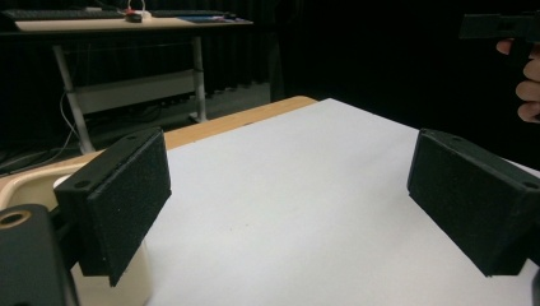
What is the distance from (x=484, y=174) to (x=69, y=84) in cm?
169.5

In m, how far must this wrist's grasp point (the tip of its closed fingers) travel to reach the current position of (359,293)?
0.200

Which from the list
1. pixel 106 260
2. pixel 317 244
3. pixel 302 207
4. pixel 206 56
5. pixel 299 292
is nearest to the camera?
pixel 106 260

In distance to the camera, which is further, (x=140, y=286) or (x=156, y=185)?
(x=140, y=286)

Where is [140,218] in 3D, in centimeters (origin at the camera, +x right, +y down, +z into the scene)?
(-3.6, 1.9, 7.8)

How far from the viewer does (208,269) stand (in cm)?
26.7

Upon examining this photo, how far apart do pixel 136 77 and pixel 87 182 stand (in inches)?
84.29

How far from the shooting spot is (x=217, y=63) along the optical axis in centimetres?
244.7

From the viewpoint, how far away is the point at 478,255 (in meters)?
0.074

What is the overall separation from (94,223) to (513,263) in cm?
10.2

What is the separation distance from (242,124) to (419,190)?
20.39 inches

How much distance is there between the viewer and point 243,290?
250mm

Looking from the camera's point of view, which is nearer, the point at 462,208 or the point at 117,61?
the point at 462,208

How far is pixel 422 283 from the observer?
264 mm

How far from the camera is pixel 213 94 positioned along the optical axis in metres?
2.552

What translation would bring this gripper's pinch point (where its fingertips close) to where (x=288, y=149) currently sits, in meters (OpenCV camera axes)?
(0.023, -0.011, 0.367)

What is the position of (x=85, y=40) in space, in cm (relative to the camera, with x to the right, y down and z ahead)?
(-62.1, -38.1, 92.9)

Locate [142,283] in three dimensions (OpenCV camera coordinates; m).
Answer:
(-0.100, 0.103, 0.216)

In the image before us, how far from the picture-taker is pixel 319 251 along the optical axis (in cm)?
29.2

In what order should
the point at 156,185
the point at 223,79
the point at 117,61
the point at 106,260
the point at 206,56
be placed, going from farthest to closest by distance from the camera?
the point at 223,79 → the point at 206,56 → the point at 117,61 → the point at 156,185 → the point at 106,260

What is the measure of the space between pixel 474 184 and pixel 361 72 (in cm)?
111.2

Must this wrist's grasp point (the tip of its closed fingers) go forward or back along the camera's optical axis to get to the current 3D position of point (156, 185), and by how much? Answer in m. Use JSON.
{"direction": "back", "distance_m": 0.025}

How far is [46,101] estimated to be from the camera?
141.1cm

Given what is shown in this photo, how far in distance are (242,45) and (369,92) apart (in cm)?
180.2

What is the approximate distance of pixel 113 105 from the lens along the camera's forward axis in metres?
1.602

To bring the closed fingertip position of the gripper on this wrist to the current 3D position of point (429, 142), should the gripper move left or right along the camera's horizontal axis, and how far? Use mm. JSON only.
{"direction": "right", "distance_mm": 42}

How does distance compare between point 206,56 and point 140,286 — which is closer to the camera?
point 140,286
